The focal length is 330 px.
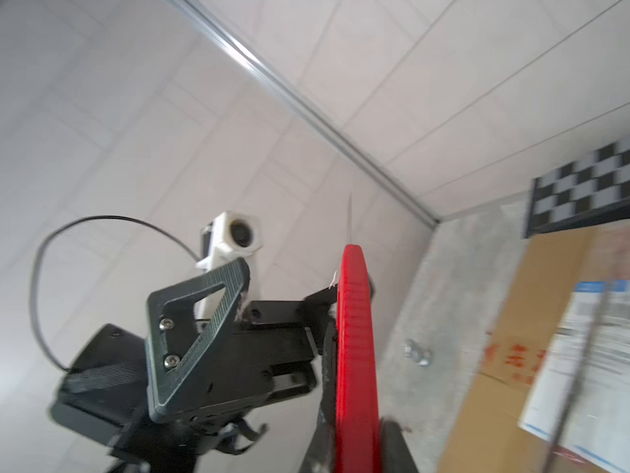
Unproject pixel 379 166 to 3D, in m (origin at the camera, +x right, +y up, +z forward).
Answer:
(0.165, 0.162, 0.820)

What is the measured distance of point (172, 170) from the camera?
703mm

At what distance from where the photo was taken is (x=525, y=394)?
0.242 metres

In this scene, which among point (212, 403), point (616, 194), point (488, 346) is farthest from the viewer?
point (616, 194)

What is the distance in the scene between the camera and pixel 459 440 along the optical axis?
278 mm

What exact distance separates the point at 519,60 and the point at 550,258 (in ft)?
1.010

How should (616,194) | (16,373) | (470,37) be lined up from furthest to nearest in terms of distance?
(16,373) > (470,37) > (616,194)

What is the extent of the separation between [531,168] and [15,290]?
922 millimetres

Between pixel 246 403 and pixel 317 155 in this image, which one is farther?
pixel 317 155

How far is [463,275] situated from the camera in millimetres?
596

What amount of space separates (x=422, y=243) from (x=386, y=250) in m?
0.095

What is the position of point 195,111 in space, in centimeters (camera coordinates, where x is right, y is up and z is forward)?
(-24.4, 24.0, 73.1)

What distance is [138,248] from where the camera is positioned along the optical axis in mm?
666

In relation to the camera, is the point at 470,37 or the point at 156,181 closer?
the point at 470,37

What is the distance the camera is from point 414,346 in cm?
56.5

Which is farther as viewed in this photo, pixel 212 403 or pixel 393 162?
pixel 393 162

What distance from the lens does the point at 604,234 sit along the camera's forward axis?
0.259m

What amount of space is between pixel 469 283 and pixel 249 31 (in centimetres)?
65.1

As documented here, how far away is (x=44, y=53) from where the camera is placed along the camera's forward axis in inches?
26.36

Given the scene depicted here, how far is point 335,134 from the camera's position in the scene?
0.805 meters

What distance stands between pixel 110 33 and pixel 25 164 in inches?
10.95

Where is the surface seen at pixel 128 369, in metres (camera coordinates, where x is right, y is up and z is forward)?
(-0.136, -0.093, 0.255)

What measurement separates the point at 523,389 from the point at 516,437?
3.5 cm
